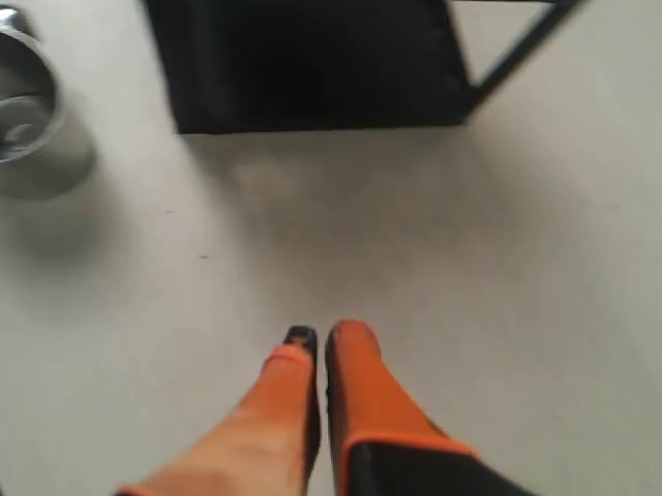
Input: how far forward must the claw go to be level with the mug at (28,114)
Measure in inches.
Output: 9.7 in
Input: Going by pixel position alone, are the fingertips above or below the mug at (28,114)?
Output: below
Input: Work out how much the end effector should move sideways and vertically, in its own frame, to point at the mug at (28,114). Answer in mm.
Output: 197 mm to the left; 23 mm up
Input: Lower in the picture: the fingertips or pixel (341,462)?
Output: pixel (341,462)
